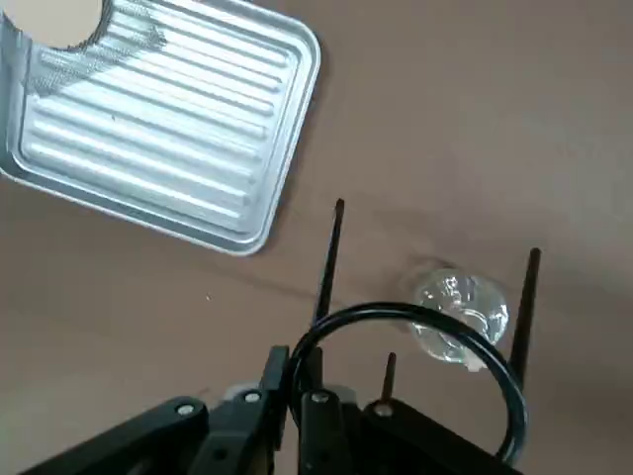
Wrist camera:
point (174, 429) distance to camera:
9.6 centimetres.
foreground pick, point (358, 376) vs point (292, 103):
Point (292, 103).
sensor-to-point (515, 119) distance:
30.7 centimetres.
